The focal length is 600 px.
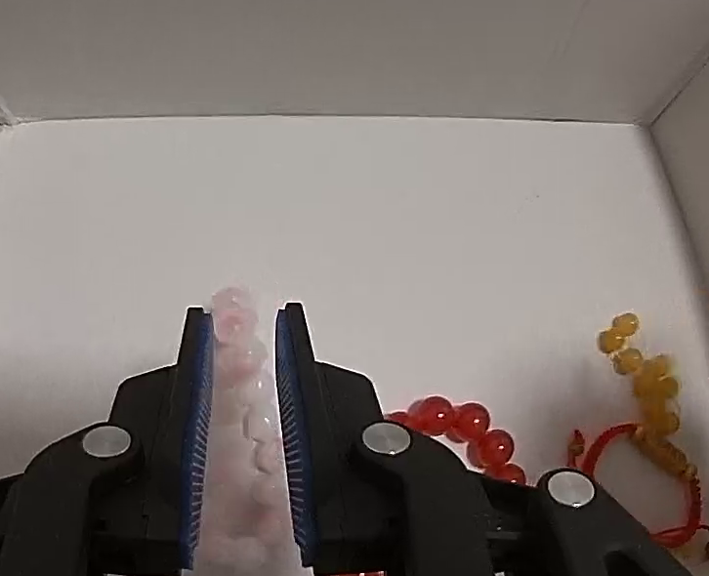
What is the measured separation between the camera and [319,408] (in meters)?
0.09

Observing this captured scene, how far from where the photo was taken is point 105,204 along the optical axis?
207mm

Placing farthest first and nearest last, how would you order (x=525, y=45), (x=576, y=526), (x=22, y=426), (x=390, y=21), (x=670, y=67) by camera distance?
(x=670, y=67) → (x=525, y=45) → (x=390, y=21) → (x=22, y=426) → (x=576, y=526)

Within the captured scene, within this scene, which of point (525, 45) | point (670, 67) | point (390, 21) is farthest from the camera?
point (670, 67)

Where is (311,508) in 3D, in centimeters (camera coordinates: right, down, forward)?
(-0.5, 3.0, 7.8)

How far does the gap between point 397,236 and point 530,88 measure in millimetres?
92

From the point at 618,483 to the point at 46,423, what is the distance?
0.22 metres

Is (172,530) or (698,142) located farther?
(698,142)

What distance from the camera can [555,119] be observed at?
10.83 inches

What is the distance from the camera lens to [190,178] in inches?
8.64

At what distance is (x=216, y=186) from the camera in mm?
221

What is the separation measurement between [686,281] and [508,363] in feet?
0.38

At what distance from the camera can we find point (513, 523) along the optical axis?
77 millimetres

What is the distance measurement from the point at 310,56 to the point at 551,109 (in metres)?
0.13

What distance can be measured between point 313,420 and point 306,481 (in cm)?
1.1

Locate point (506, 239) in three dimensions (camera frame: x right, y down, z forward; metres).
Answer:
(0.064, -0.018, 0.246)

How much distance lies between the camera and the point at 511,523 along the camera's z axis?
0.08 m

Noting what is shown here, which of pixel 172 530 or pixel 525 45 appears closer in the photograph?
pixel 172 530

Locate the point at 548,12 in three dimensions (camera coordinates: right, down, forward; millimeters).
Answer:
(78, -100, 204)

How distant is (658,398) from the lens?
0.23 metres

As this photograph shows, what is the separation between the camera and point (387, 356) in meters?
0.22

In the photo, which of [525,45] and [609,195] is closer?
[525,45]

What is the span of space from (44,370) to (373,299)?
120 millimetres
